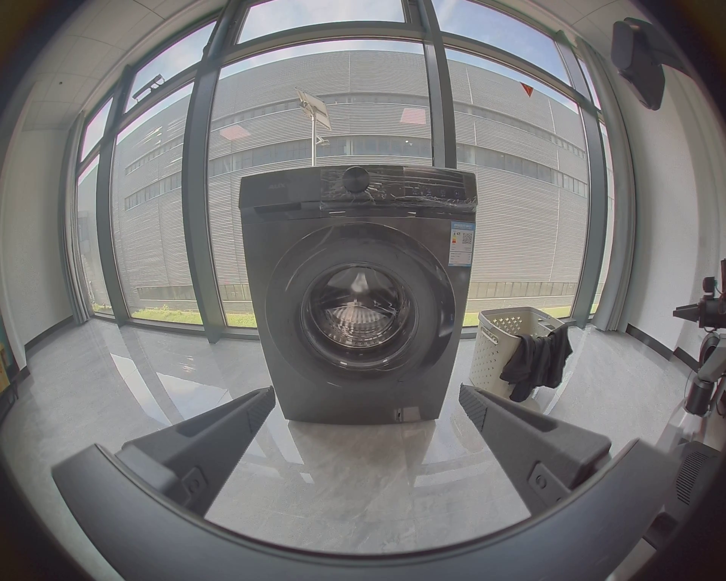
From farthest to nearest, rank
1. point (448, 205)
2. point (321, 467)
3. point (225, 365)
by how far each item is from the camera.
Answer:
1. point (225, 365)
2. point (321, 467)
3. point (448, 205)

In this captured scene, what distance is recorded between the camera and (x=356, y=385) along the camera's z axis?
0.563 meters

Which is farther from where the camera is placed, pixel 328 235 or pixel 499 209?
pixel 499 209

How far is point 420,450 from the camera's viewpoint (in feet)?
1.742

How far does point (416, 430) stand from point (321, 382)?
0.395 m

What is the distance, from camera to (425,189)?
15.62 inches

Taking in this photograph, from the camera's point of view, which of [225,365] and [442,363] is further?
[225,365]

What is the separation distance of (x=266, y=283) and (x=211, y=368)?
843 mm

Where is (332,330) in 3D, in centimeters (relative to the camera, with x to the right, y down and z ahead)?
(-8.1, 10.7, 52.4)

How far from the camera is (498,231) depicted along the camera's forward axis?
1.027 m

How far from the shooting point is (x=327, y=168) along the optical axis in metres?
0.394

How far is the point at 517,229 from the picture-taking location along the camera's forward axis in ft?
3.347

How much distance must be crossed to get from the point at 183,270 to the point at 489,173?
6.926 feet

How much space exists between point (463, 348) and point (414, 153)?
3.783 ft

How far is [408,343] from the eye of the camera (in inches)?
20.67

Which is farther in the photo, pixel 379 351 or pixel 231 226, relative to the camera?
pixel 231 226

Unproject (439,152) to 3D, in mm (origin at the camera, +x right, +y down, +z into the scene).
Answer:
(395, -702, 837)

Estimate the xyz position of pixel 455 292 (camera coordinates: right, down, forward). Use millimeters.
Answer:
(237, 7, 477)

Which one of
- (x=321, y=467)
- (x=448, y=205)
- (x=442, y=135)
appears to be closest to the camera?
(x=448, y=205)

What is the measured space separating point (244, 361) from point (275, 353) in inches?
25.34

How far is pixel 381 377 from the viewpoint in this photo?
55.5 cm

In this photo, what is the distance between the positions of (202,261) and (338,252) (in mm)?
1099

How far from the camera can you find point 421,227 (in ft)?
1.399
